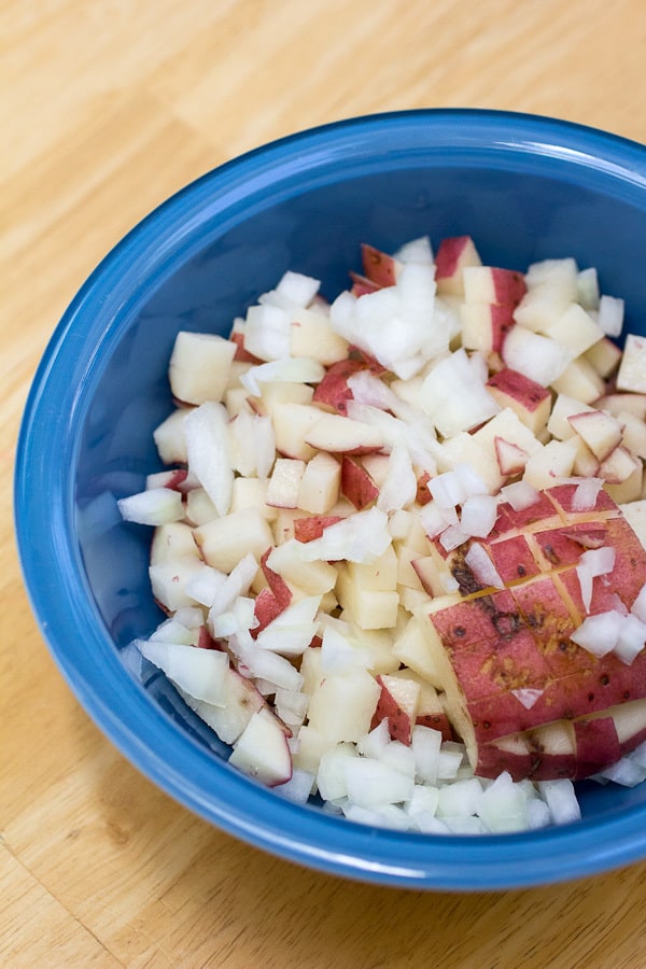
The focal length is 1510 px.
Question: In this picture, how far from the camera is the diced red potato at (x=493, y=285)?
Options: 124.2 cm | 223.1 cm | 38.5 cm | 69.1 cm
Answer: 38.5 cm

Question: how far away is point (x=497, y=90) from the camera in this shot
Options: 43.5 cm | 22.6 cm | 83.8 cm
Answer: 43.5 cm

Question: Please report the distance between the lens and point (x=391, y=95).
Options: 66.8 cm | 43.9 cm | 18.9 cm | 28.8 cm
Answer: 43.9 cm

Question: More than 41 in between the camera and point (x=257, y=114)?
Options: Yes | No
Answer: No

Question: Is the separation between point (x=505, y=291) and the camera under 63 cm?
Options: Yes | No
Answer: Yes

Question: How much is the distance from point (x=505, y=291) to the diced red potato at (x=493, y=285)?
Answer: 0.4 cm.

